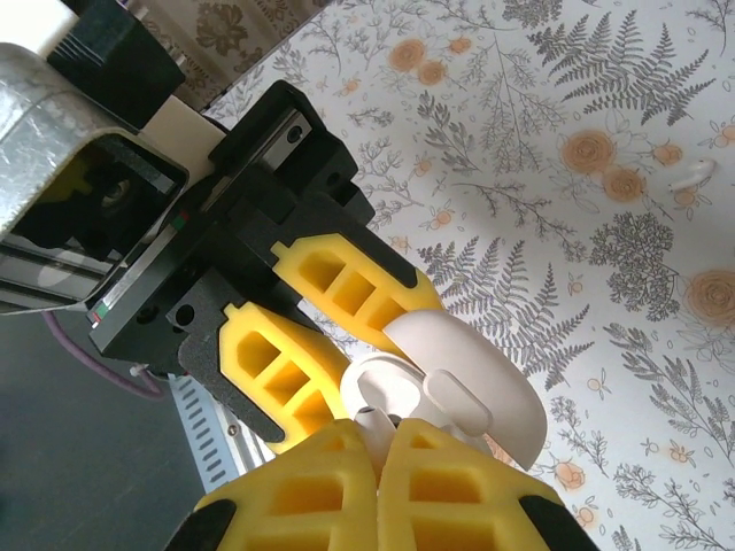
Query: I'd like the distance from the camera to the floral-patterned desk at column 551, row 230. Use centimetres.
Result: I'd estimate 36 cm.
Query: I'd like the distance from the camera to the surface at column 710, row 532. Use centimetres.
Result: I'd estimate 28 cm.
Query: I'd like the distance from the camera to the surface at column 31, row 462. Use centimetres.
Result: I'd estimate 41 cm.
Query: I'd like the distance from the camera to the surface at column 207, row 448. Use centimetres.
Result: I'd estimate 43 cm.
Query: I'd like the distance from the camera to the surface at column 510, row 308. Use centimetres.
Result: I'd estimate 36 cm.
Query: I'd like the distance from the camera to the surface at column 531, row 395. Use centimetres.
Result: I'd estimate 10 cm.
